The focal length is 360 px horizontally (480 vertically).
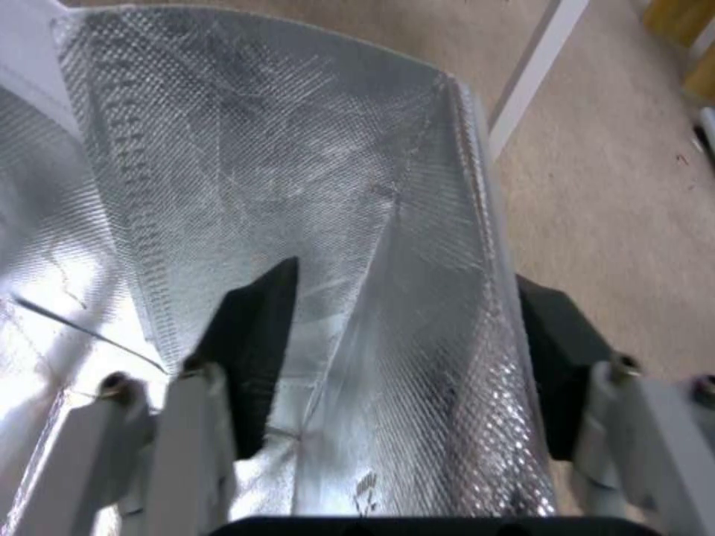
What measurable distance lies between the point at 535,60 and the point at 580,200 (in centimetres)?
23.4

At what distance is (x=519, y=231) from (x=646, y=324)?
0.649 ft

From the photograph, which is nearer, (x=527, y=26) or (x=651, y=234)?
(x=651, y=234)

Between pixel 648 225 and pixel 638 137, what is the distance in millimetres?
275

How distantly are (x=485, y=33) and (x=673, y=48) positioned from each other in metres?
0.95

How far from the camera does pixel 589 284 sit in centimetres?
50.7

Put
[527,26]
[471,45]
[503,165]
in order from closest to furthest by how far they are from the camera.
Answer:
[503,165]
[471,45]
[527,26]

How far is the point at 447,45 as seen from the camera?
0.75m

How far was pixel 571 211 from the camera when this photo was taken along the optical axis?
1.920ft

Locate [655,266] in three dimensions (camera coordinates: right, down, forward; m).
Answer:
(0.479, -0.004, 0.580)

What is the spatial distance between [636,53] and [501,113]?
3.101 feet

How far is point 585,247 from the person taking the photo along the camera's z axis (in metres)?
0.55

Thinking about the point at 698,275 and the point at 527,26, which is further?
the point at 527,26

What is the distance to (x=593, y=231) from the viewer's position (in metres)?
0.58

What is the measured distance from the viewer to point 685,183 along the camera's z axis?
78.0 centimetres

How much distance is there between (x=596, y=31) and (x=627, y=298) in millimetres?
874

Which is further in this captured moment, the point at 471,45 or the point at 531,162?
the point at 471,45

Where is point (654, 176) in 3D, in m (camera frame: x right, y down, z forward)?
(0.618, -0.149, 0.749)

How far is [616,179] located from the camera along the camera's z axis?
68.8 cm

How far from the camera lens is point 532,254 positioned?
0.50 m

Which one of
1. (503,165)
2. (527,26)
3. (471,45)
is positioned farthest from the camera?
(527,26)

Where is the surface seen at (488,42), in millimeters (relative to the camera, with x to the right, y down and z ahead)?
(297, -393, 822)

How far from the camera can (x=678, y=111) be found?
98.7 centimetres
